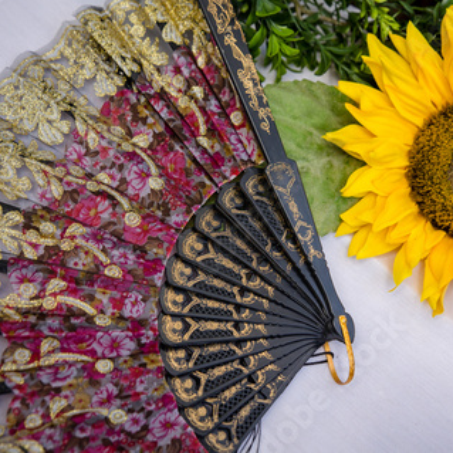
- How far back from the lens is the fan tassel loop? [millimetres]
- 299 mm
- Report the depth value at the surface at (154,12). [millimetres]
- 286 mm
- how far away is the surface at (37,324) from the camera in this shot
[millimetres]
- 264 mm
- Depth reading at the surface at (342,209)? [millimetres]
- 312 mm
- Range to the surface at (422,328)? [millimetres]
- 323 mm
